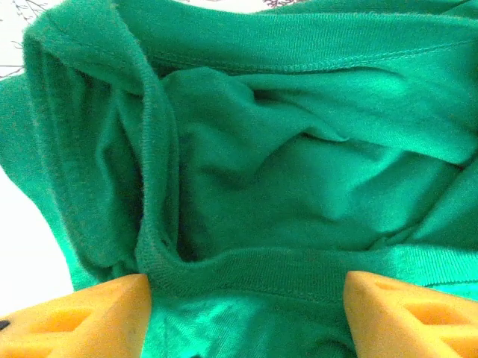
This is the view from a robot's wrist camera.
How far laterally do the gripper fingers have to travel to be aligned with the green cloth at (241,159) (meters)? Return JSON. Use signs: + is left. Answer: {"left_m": 0.002}
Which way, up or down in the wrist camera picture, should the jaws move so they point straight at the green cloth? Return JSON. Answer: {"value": "up"}
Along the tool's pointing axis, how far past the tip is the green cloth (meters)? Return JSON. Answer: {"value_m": 0.033}
